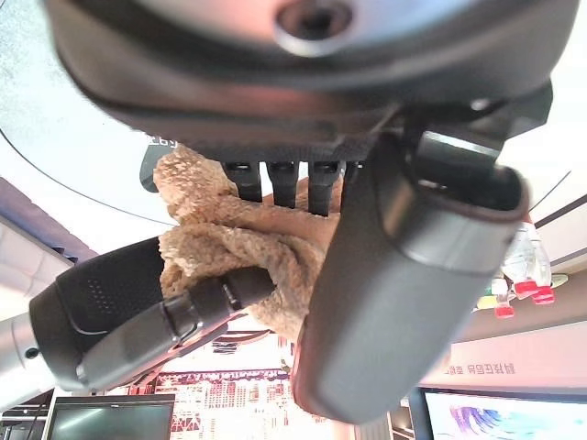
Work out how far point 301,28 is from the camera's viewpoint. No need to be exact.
It's roughly 0.05 meters from the lens.
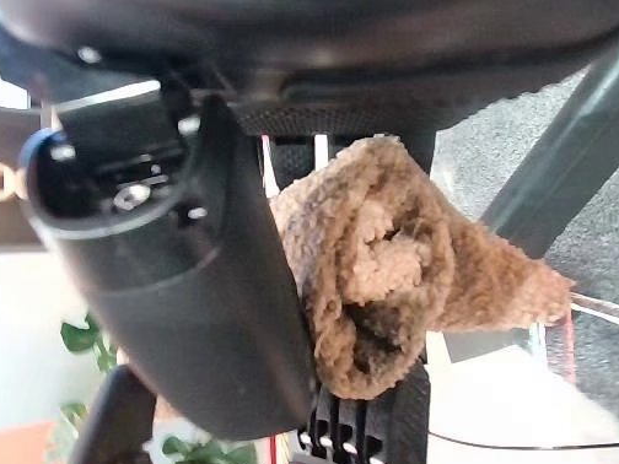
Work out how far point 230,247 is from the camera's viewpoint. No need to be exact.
It's roughly 0.06 meters from the lens.
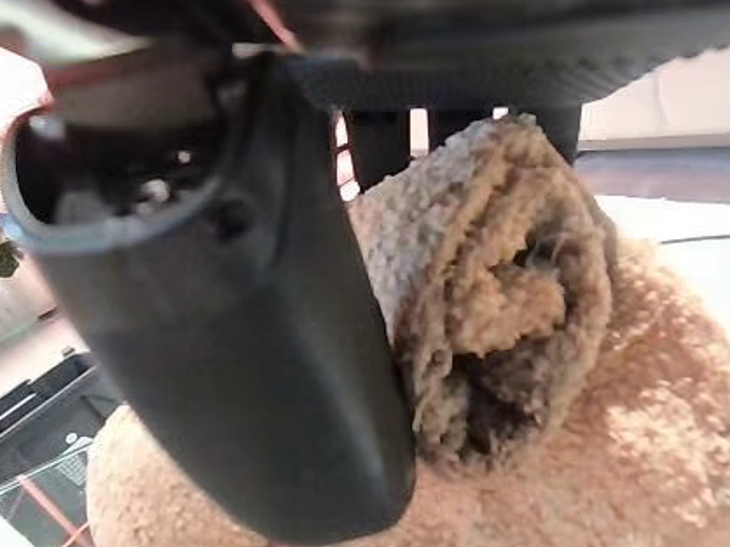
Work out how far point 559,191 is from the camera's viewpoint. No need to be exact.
It's roughly 0.08 meters from the lens.
